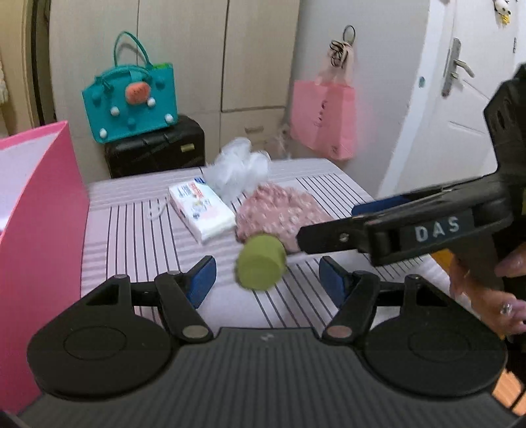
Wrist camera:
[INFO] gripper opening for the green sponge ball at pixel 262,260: 3.9 cm
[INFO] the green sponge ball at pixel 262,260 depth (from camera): 18.7 cm
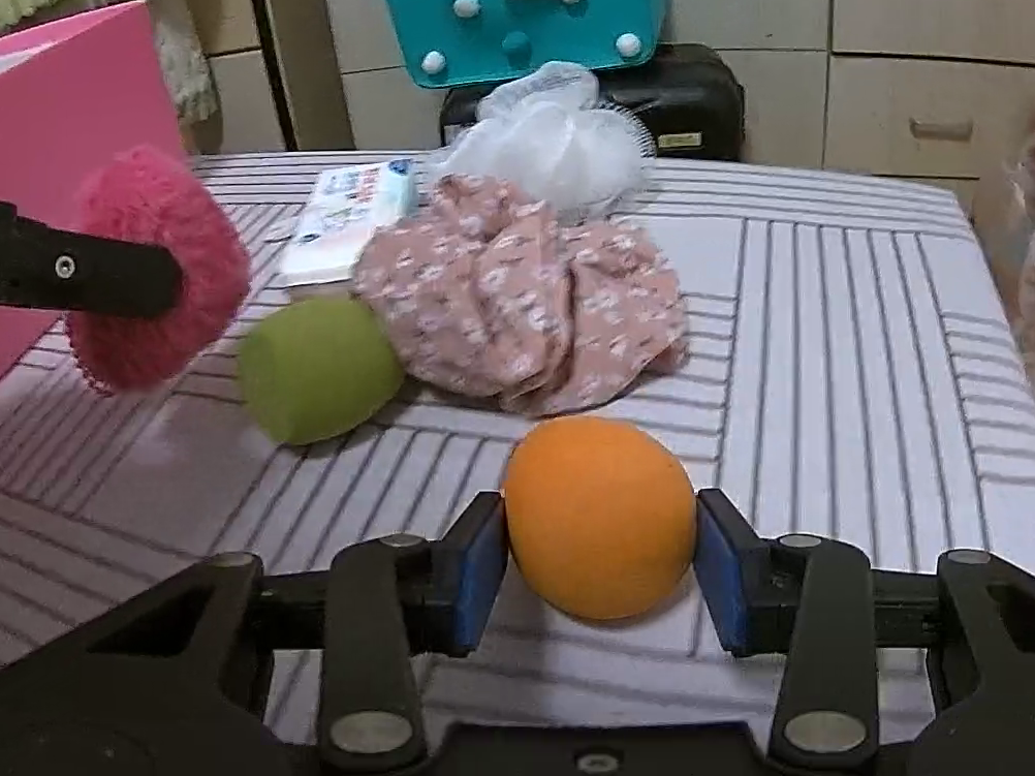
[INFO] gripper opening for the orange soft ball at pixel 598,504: 3.5 cm
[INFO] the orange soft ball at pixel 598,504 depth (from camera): 13.5 cm
